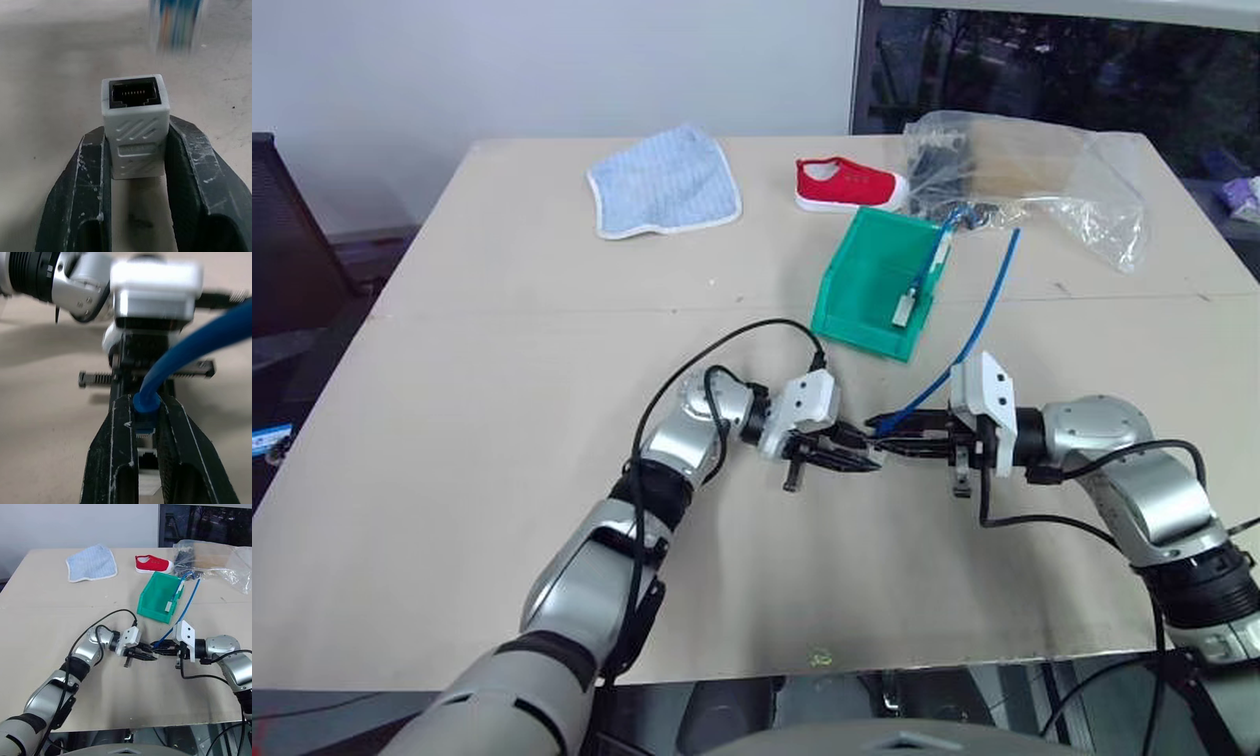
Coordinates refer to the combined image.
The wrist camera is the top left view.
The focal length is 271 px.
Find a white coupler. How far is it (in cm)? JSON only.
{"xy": [135, 123], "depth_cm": 8.0}
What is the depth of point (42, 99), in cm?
11.9
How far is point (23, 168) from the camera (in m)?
0.095
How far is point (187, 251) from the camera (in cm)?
6.5
